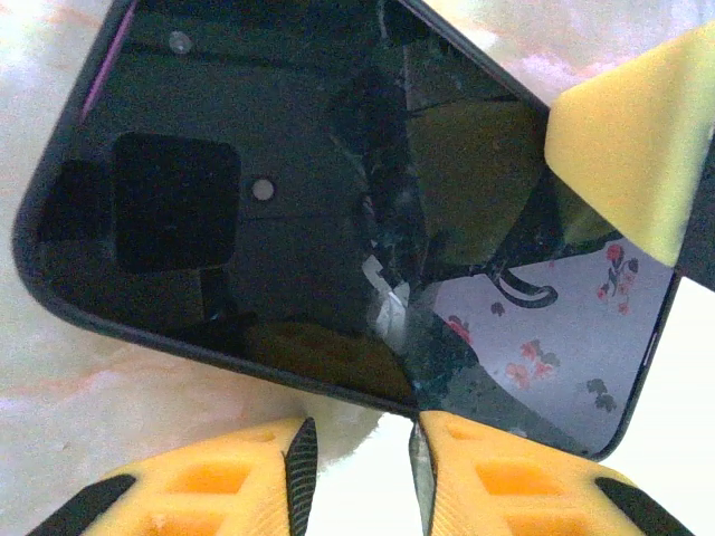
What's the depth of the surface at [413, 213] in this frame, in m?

0.094 metres

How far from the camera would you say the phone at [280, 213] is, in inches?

3.2 inches

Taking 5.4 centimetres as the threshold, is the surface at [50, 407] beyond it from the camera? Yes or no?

yes

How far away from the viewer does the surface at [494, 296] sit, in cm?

10.6 centimetres

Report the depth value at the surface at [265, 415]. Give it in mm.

87 millimetres

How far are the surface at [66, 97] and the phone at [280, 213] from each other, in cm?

3.9 centimetres

